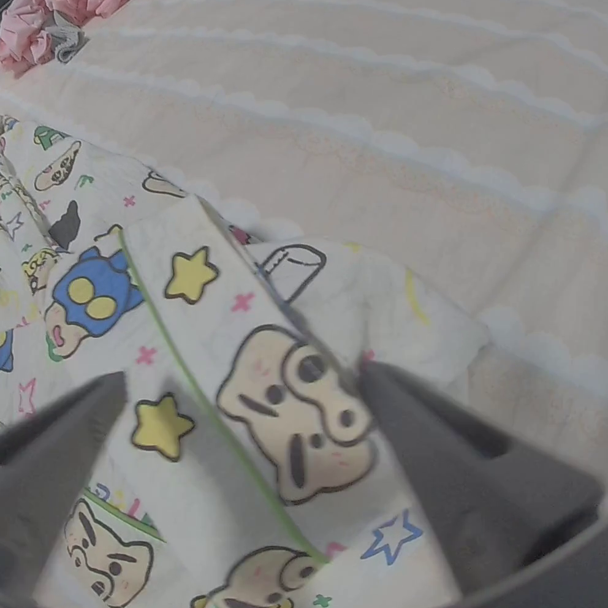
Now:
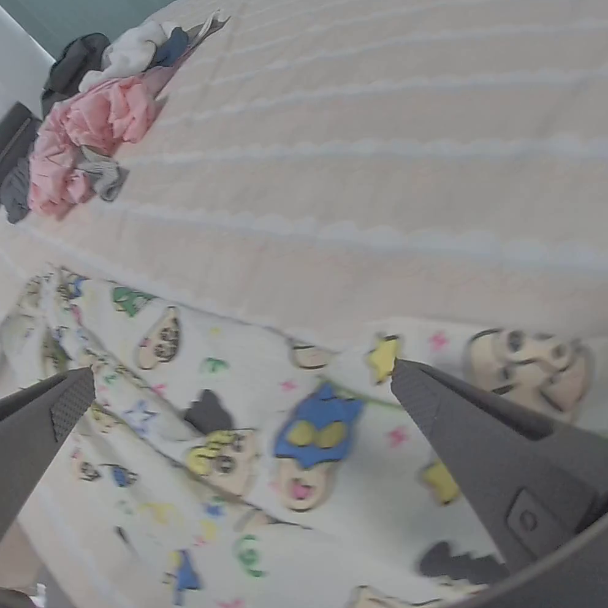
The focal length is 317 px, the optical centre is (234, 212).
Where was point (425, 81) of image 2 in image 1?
[371, 4]
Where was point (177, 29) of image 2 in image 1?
out of view
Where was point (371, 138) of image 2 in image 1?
[299, 35]
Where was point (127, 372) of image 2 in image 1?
[22, 190]
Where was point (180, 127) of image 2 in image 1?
[147, 8]
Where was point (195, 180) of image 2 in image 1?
[140, 49]
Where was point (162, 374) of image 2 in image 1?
[50, 193]
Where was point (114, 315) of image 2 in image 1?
[31, 147]
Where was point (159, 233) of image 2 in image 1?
[93, 89]
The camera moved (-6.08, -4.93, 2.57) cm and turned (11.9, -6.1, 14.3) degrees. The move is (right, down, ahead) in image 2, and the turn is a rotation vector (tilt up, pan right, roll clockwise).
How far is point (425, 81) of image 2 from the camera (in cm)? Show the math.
Same point in image 1: (371, 4)
Lens distortion: too large to triangulate
Depth by eye ≈ 24.0 cm
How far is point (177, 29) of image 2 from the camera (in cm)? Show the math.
Same point in image 1: out of view, so can't triangulate
Depth by eye ≈ 58.7 cm
